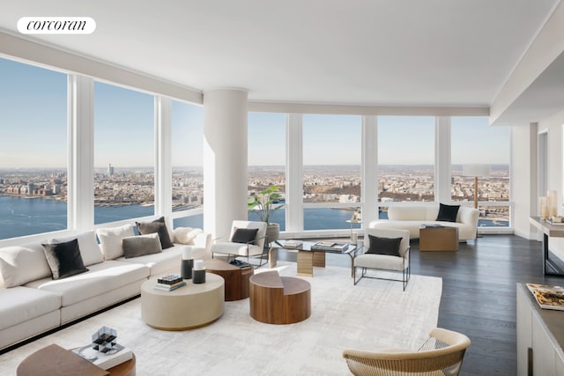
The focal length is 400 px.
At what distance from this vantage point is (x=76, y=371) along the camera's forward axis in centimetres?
263

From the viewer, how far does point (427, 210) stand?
965 cm

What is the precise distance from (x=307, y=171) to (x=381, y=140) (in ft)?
6.69

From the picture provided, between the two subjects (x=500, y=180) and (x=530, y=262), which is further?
(x=500, y=180)

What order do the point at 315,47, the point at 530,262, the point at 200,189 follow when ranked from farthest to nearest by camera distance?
the point at 200,189
the point at 530,262
the point at 315,47

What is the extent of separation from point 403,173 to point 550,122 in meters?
3.26

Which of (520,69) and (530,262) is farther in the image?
(530,262)

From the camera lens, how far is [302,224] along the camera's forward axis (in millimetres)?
9781

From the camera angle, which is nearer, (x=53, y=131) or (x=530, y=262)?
(x=53, y=131)

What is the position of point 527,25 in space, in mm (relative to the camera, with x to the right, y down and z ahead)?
(2706, -1798, 4434)

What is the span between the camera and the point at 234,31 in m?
4.66

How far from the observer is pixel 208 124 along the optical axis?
26.1 feet

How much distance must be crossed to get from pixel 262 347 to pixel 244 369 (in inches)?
17.4

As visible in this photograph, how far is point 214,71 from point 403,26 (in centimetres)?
321

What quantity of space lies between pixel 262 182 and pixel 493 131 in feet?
20.0

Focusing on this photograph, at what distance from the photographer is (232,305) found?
4.97m

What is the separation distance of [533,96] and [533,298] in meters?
4.53

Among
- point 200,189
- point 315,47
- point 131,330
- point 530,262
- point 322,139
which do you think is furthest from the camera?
point 322,139

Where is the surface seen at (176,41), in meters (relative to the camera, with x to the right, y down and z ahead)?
(-1.32, -1.83, 5.04)

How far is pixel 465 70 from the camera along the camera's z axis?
21.3 feet

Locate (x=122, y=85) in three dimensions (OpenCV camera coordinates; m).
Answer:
(-2.52, -1.61, 6.34)

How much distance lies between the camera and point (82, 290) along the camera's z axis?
4.38 metres

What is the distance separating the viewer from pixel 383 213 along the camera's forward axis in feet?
33.4
